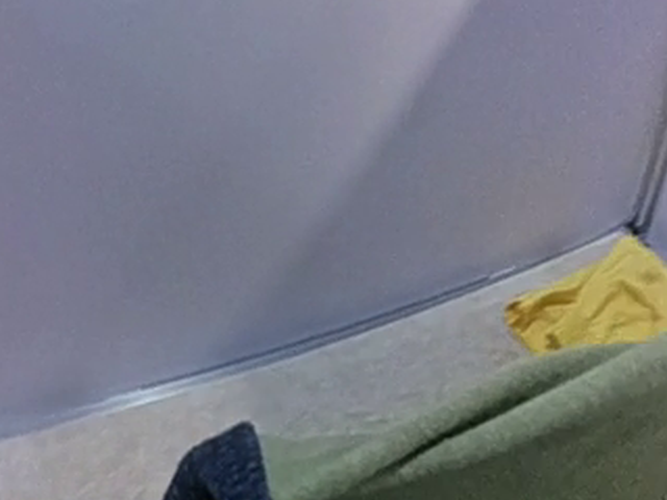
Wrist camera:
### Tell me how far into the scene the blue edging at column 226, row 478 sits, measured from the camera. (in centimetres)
9 centimetres

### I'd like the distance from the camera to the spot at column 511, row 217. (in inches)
36 inches

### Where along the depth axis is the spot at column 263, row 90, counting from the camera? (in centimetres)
63 centimetres

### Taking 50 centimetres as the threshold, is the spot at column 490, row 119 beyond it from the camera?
yes

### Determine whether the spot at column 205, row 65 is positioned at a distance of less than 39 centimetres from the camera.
no

